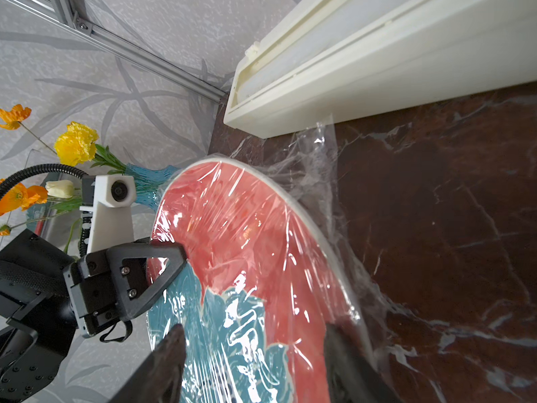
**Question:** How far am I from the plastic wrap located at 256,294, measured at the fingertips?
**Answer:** The plastic wrap located at 256,294 is located 3cm from the end effector's fingertips.

